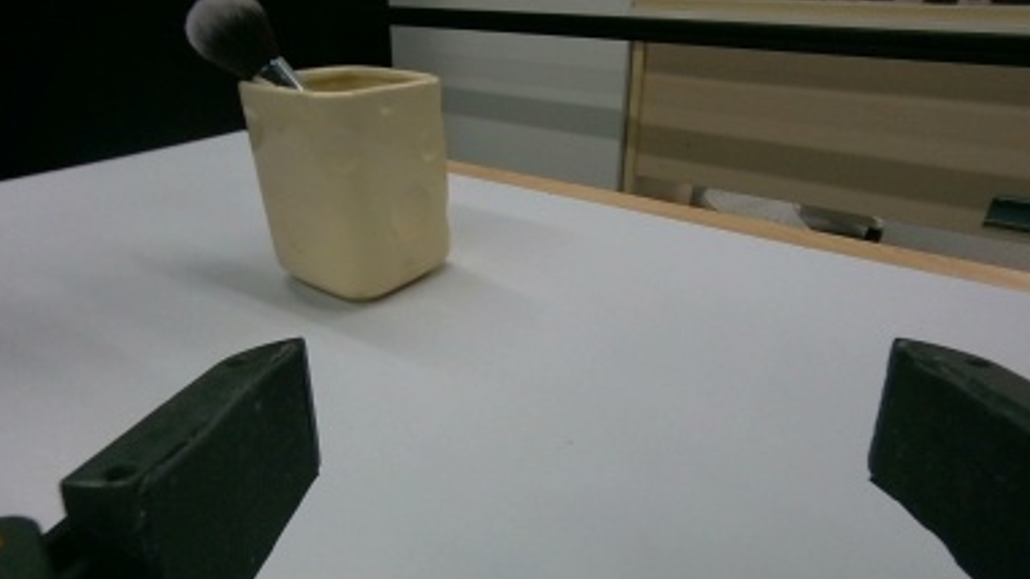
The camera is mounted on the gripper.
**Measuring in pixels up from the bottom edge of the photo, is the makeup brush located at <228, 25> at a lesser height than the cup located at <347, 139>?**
no

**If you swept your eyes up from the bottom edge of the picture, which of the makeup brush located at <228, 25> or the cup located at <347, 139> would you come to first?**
the cup

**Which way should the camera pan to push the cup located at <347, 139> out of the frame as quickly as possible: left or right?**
right

